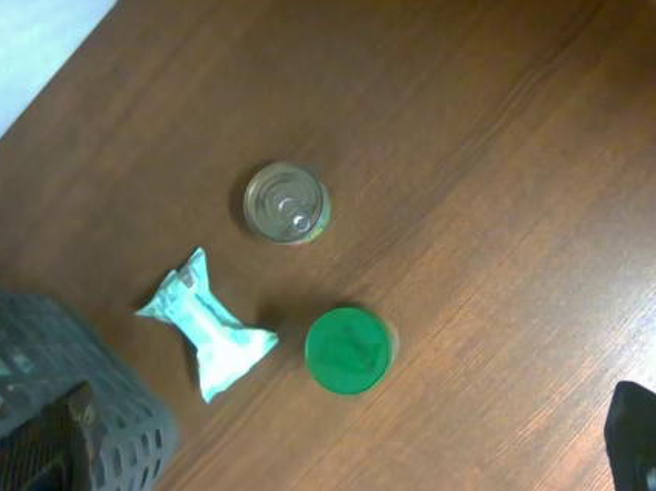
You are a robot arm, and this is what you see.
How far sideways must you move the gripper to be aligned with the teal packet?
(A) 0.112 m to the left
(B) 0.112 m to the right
(A) 0.112 m to the left
